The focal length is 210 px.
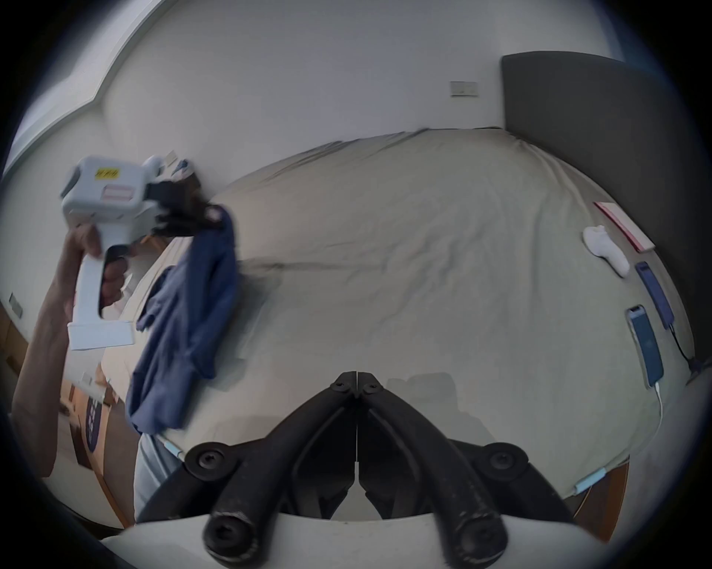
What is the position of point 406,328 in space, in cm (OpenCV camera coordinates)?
(6.7, 5.9, 27.4)

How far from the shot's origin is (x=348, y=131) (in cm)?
107.9

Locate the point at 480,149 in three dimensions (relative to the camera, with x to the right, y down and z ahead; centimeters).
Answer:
(52.7, -57.4, 67.3)

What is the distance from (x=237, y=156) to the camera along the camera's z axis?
1.220m

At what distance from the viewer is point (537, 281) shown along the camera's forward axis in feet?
0.839

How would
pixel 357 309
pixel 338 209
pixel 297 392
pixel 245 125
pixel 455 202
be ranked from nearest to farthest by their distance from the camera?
pixel 297 392 → pixel 357 309 → pixel 455 202 → pixel 338 209 → pixel 245 125

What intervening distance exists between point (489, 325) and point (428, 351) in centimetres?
9.2

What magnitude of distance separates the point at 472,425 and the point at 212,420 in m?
0.365

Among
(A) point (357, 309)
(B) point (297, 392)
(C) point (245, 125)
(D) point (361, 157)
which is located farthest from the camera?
(C) point (245, 125)

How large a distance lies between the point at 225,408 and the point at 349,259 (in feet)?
1.118

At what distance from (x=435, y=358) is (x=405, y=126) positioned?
1313mm

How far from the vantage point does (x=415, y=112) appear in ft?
3.039

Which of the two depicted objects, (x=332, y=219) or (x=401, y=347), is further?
(x=332, y=219)

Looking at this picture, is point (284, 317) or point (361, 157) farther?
point (361, 157)

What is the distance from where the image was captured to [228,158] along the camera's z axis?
122.5 centimetres

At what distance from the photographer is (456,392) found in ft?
0.662

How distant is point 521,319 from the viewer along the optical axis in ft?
0.755

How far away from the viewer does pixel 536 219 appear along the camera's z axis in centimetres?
34.1

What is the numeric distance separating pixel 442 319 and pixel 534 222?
33.3cm

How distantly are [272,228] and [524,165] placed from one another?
0.897m

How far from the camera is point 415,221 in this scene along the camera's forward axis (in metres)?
0.428

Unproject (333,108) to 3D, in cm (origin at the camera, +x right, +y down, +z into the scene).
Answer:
(-13.4, -105.1, 96.2)
